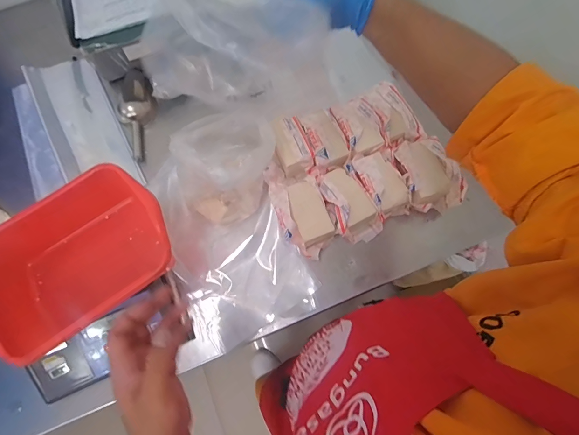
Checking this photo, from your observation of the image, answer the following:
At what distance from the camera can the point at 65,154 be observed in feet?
2.298

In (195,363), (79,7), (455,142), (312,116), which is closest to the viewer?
(455,142)

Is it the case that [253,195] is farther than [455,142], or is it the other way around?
[253,195]

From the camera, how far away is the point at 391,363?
29.3 cm

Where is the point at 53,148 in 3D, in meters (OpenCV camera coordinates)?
(-0.506, -0.147, 0.693)

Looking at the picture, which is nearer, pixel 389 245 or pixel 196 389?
pixel 389 245

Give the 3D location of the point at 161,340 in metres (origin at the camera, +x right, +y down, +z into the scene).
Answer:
(-0.125, 0.120, 0.316)

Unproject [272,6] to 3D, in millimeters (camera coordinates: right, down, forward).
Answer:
(-18, -218, 334)

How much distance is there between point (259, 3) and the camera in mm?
333

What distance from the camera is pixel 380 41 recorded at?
0.371 m

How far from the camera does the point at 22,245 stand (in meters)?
0.556

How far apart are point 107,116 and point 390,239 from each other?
73.7 cm

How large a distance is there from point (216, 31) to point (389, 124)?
0.434 metres

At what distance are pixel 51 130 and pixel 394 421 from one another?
33.23 inches

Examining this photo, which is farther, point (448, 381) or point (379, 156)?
point (379, 156)

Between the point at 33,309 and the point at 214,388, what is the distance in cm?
99.8

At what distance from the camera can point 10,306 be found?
1.682 ft

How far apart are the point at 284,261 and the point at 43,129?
23.93 inches

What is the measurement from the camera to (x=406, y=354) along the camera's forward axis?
29.2cm

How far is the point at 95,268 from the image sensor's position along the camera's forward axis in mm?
601

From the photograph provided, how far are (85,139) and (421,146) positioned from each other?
29.68 inches

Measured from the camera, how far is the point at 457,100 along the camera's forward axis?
0.368 metres

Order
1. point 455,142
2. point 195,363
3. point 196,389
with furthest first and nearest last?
point 196,389
point 195,363
point 455,142
